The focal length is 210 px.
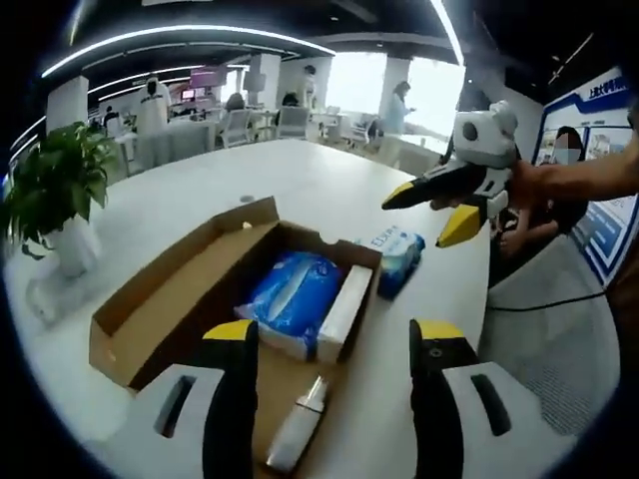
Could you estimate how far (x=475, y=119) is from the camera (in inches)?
6.46

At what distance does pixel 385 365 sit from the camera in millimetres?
222

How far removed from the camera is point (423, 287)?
34.1cm

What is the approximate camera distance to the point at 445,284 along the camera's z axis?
13.81 inches

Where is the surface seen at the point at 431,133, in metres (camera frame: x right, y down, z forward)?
(2.134, -2.048, 3.668)

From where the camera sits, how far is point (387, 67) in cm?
361.0

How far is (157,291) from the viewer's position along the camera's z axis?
0.726 feet

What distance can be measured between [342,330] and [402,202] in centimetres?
16.0

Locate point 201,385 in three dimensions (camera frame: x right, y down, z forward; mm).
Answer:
(-42, 50, 46)

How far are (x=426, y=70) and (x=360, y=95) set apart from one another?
1711 millimetres

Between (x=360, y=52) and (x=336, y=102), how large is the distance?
1.539m

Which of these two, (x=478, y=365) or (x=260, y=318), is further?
(x=260, y=318)

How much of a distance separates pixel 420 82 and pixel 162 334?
507.2 centimetres

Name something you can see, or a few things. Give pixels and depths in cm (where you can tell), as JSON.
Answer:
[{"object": "soft blue pack", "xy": [293, 292], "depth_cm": 23.1}, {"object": "white block", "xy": [344, 309], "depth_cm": 21.8}, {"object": "brown cardboard shoe box", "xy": [178, 251], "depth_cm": 27.4}, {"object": "potted plant", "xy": [55, 190]}]

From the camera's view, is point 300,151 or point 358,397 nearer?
point 358,397

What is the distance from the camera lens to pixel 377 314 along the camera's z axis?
11.38 inches

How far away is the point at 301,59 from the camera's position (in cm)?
458.3

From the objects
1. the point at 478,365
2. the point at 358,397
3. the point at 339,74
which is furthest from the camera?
the point at 339,74
